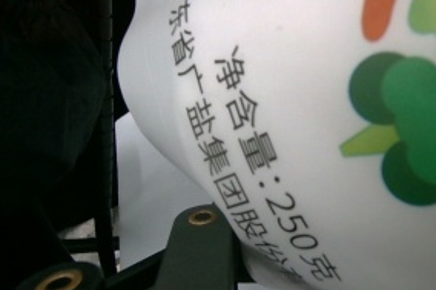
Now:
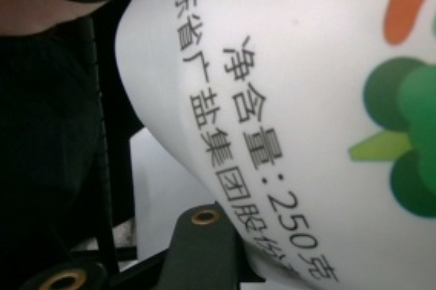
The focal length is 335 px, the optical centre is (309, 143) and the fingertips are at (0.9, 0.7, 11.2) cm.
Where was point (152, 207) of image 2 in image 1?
[144, 190]
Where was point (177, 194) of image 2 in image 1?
[168, 176]
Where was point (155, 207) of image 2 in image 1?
[147, 189]
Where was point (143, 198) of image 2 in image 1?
[132, 181]
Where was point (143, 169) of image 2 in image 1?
[135, 149]
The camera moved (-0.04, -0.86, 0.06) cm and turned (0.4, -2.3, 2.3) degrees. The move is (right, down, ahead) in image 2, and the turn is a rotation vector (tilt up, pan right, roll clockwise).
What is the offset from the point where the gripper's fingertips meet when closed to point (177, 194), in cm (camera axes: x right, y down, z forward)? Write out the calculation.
Same point in image 1: (168, 176)
Lens distortion: small, but the point shifts too little to triangulate reliably
Estimated depth ≈ 27.1 cm
Right of the camera = (x - centre x) × depth / focal length = (177 - 309) × 27.1 / 335 = -10.7 cm
Down from the camera = (y - centre y) × depth / focal length = (194 - 143) × 27.1 / 335 = 4.1 cm
From the fingertips = (right, down, depth) - fingertips = (-10.7, 4.1, 27.1) - (0.9, 0.7, 11.2) = (-11.6, 3.4, 15.9) cm
If I closed now, would that point be between the fingertips? no
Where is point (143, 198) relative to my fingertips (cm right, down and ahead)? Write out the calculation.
Same point in image 1: (132, 181)
Lens distortion: small
With the camera's turn undone = (132, 181) rotated by (-0.4, 2.3, -2.3) degrees = (150, 189)
Shift in y = 189 - 198 = -9 px, too small to triangulate
Estimated depth ≈ 28.8 cm
Right of the camera = (x - centre x) × depth / focal length = (143 - 309) × 28.8 / 335 = -14.3 cm
Down from the camera = (y - centre y) × depth / focal length = (198 - 143) × 28.8 / 335 = 4.7 cm
From the fingertips = (right, down, depth) - fingertips = (-14.3, 4.7, 28.8) - (0.9, 0.7, 11.2) = (-15.2, 4.0, 17.6) cm
If I closed now, would that point be between the fingertips? no
